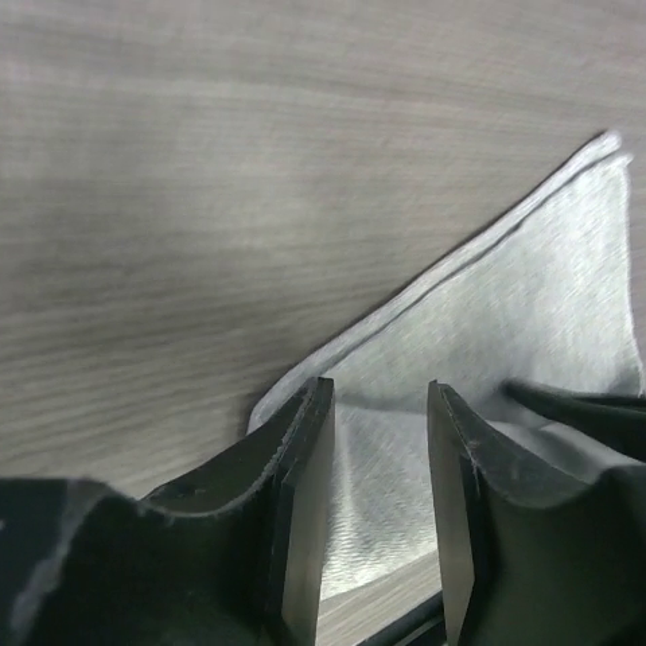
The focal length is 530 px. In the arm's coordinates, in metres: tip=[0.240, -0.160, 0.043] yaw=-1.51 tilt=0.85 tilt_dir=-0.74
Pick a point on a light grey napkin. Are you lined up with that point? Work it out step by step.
Light grey napkin: pixel (526, 303)
Where the gripper would land if lowered vertically: (316, 356)
Gap right in the picture ≈ 0.111 m
Gap up in the picture ≈ -0.002 m
Picture right, in the arm's axes = (cos(yaw), sin(yaw)) = (cos(-1.51), sin(-1.51)) = (0.061, -0.998)
Picture up, in the arm's axes = (-sin(yaw), cos(yaw)) = (0.998, 0.061)
Move = gap right × picture right + gap up × picture up = 0.111 × (0.061, -0.998) + (-0.002) × (0.998, 0.061) = (0.005, -0.111) m
Goal = tip + move = (0.240, -0.160) + (0.005, -0.111) = (0.245, -0.271) m
Length of the move = √(0.005² + (-0.111)²) = 0.111 m
Lined up (within 0.02 m)? 0.111 ≥ 0.02, so no
